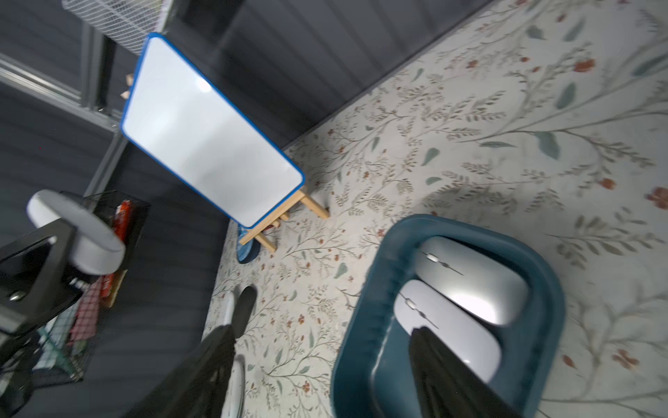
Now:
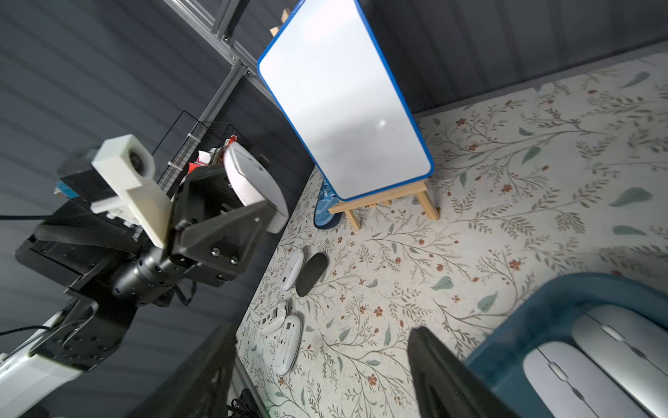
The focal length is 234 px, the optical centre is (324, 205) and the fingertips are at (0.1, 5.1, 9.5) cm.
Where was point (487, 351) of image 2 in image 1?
[363, 311]
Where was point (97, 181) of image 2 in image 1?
out of view
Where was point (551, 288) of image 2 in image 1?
[391, 239]
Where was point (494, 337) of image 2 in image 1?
[364, 296]
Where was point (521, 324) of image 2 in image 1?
[384, 278]
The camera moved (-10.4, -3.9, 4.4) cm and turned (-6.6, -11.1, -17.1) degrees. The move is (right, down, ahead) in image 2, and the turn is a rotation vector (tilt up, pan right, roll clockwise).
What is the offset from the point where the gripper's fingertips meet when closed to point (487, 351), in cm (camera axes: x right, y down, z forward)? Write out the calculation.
In image 1: (363, 311)
Lens distortion: small
With the camera's turn undone = (363, 311) rotated by (6.6, 11.1, 17.1) degrees = (379, 297)
Disparity in x = 379 − 487 = -108 px
Pixels from centre = 379 − 324 = 55 px
Depth = (focal length × move right − pixels from centre × move ahead) / disparity = (234 × (-10.4) − 55 × 4.4) / (-108) = (-2433.6 − 242) / (-108) = -2675.6 / (-108) = 24.8 cm
Right of the camera ≈ 17.4 cm
Down from the camera ≈ 14.6 cm
Offset = (right, down, depth) − fingertips = (17.4, 14.6, 24.8) − (0.1, 5.1, 9.5) = (17.3, 9.5, 15.3) cm
Would the fingertips close on that exact spot? no
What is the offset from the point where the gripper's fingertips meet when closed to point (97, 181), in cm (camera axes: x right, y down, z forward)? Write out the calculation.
In image 1: out of view, so can't triangulate
Depth ≈ 16.3 cm
Right of the camera ≈ -15.8 cm
Down from the camera ≈ -1.5 cm
Offset = (right, down, depth) − fingertips = (-15.8, -1.5, 16.3) − (0.1, 5.1, 9.5) = (-15.9, -6.6, 6.8) cm
Would the fingertips close on that exact spot? no
